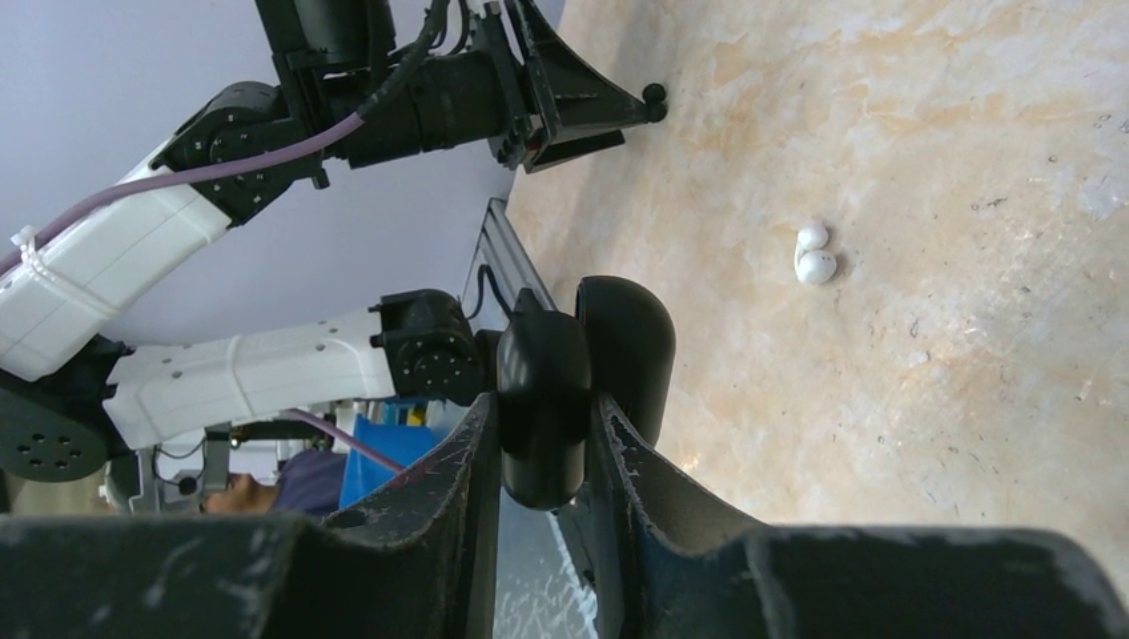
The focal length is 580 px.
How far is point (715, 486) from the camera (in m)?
0.319
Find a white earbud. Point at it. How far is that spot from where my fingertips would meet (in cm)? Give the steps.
Where the fingertips would meet: at (549, 403), depth ≈ 14.9 cm
White earbud: at (816, 265), depth ≈ 25.7 cm
Forward = object depth − fingertip depth = 25.7 − 14.9 = 10.8 cm
Right of the fingertips ≈ 11.7 cm
Down from the fingertips ≈ -4.6 cm
Straight-line distance = √(forward² + right² + down²) = √(10.8² + 11.7² + (-4.6)²) = 16.6 cm
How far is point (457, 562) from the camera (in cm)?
7.3
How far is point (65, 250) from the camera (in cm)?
34.1
